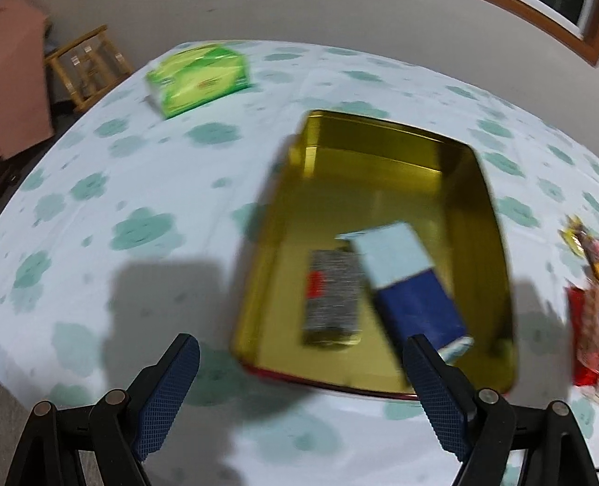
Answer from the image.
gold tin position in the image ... (x=378, y=143)
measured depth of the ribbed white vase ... Ribbed white vase not visible
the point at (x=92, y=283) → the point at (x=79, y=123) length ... 0.355 m
